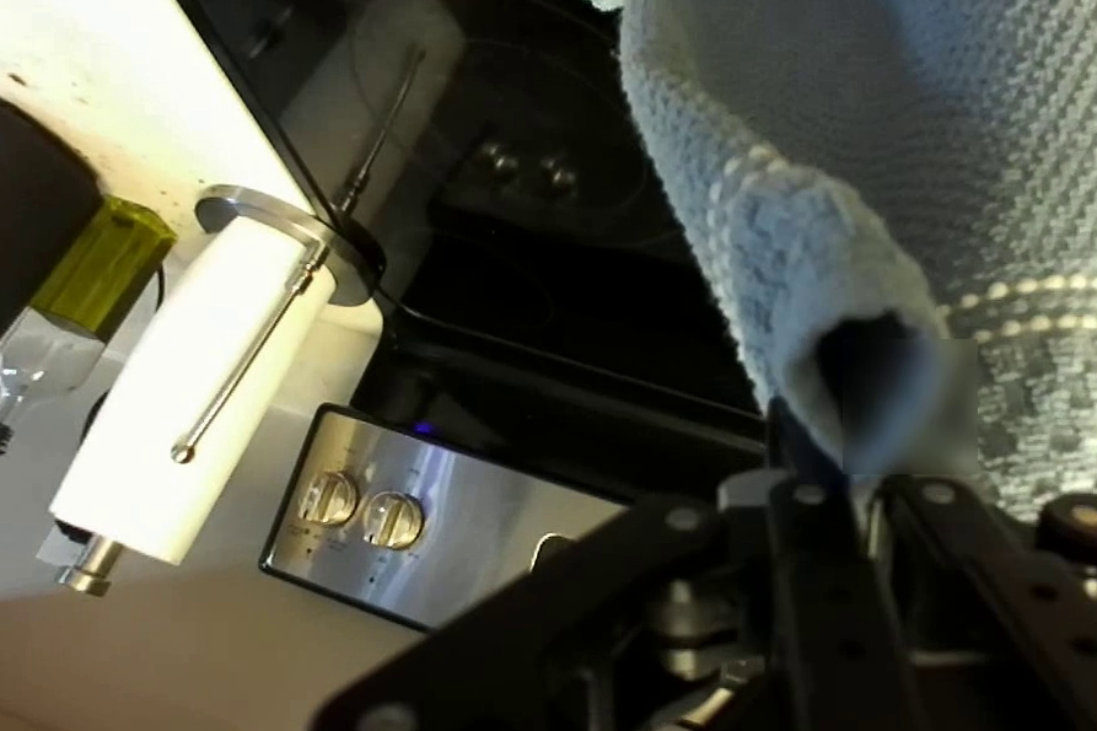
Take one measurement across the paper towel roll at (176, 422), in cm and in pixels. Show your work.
Real size ~ 27.8 cm
Endpoints: (112, 537), (281, 234)
Size in pixels = sqrt((281 - 112)**2 + (537 - 234)**2) = 347 px
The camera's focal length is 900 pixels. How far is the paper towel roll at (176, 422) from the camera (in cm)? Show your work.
Depth = focal length * real size / size in pixels = 900 * 27.8 / 347 = 72.1 cm
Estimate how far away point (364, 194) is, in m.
0.715
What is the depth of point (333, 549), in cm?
81.3
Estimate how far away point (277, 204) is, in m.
0.765
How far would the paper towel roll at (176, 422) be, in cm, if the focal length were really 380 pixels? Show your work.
Depth = focal length * real size / size in pixels = 380 * 27.8 / 347 = 30.4 cm
